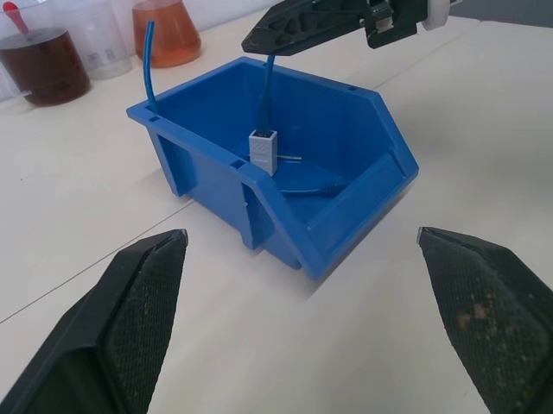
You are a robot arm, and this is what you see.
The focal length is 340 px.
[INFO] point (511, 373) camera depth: 0.06 m
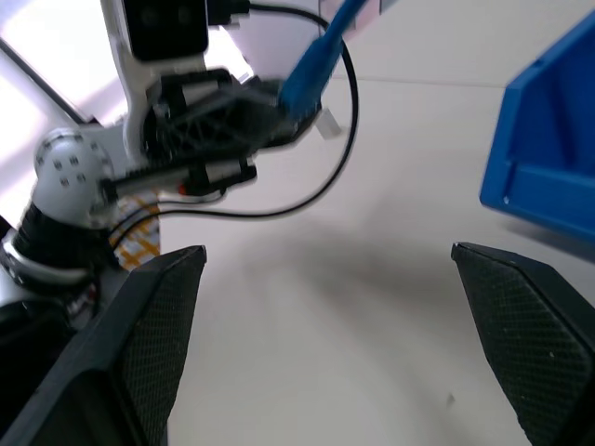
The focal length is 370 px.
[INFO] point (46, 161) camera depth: 0.25 m
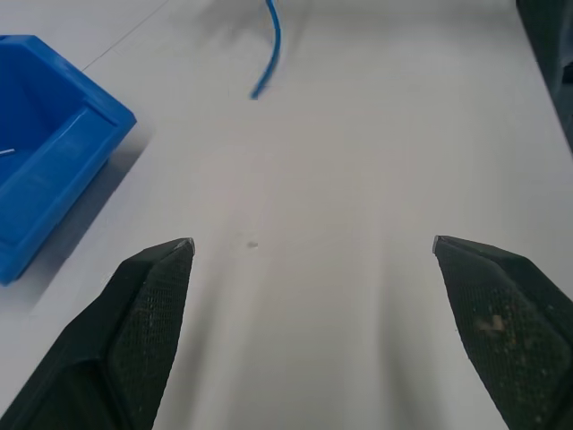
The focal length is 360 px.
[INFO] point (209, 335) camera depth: 0.17 m
